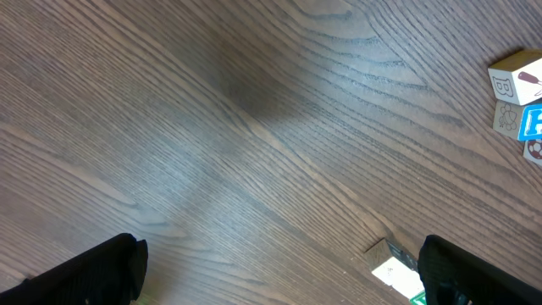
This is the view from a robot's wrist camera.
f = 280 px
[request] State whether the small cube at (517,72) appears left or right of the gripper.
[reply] right
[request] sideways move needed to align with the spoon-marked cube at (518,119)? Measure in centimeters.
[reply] right 20.0 cm
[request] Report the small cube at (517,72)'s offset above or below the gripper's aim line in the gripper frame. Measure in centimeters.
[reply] up 3.6 cm
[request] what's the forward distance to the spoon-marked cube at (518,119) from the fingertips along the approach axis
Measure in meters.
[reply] 0.140 m
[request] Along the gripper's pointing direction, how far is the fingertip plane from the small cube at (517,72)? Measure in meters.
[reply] 0.142 m
